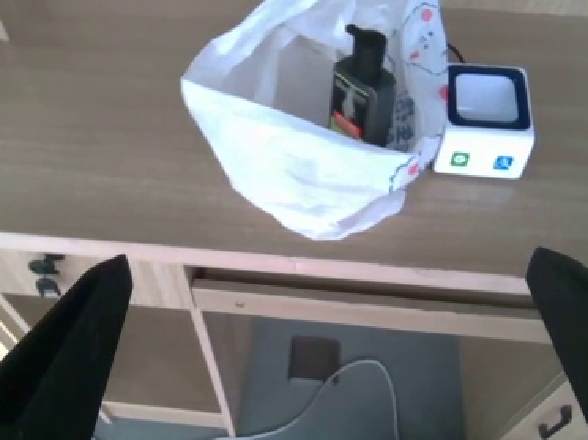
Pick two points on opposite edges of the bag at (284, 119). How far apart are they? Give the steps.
Actual span ≈ 24.2 cm
Opposite edges: (194, 119), (445, 119)
Span in pixels = 445 − 194 = 251 px
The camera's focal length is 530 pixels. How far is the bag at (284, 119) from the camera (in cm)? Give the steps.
Depth = focal length × actual span / span in pixels = 530 × 24.2 / 251 = 51.1 cm
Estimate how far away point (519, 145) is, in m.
0.533
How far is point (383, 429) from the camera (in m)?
1.129
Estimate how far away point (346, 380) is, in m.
1.193
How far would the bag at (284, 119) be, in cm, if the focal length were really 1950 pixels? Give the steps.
Depth = focal length × actual span / span in pixels = 1950 × 24.2 / 251 = 188.0 cm
